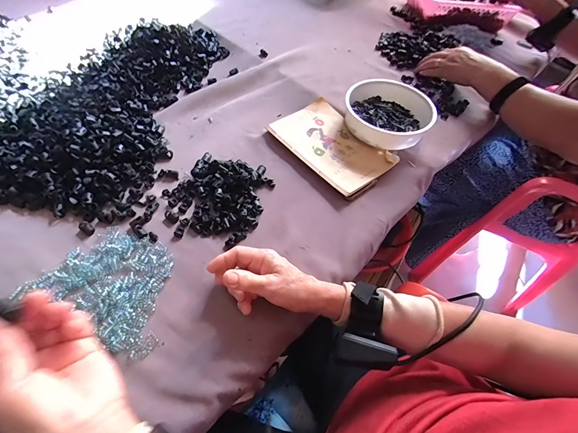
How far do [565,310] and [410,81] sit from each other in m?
1.238

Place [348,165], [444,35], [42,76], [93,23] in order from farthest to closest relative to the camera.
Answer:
[444,35] > [93,23] > [42,76] > [348,165]

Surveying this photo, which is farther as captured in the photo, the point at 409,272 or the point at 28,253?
the point at 409,272

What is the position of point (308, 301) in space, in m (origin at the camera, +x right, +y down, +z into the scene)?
(0.022, 0.097, 0.341)

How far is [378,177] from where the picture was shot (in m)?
0.518

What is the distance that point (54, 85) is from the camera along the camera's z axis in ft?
1.865

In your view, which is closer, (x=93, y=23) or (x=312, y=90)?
(x=312, y=90)

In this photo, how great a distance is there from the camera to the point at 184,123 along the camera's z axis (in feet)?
1.871

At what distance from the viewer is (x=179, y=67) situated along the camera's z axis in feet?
2.074

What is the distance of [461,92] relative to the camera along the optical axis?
68.0 centimetres

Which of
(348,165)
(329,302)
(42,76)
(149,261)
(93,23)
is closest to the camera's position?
(329,302)

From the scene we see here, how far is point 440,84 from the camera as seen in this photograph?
69.4 centimetres

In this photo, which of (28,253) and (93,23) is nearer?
(28,253)

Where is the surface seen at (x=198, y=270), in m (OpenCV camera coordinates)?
(-0.121, 0.072, 0.401)

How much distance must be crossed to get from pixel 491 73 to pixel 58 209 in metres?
0.824

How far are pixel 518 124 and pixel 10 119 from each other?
0.899m

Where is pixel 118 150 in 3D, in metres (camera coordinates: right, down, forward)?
(-0.266, -0.102, 0.468)

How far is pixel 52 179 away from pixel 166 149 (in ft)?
0.548

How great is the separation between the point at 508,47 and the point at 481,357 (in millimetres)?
1030

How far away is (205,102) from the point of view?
596 mm

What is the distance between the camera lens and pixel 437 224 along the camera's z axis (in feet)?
2.841

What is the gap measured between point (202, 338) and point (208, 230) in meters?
0.149

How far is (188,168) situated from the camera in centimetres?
50.3
